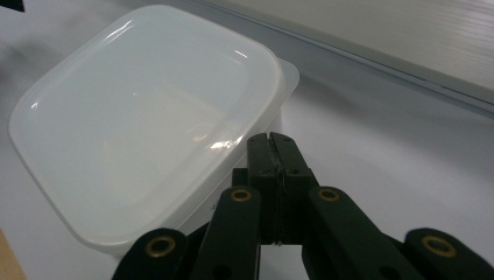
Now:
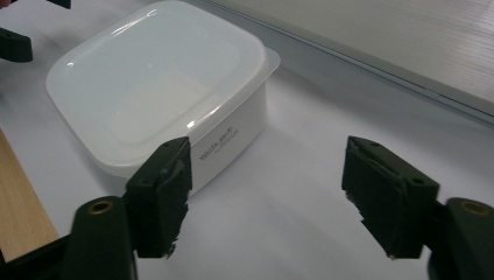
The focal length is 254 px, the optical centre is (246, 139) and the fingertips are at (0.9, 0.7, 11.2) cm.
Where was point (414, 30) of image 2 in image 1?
[410, 13]
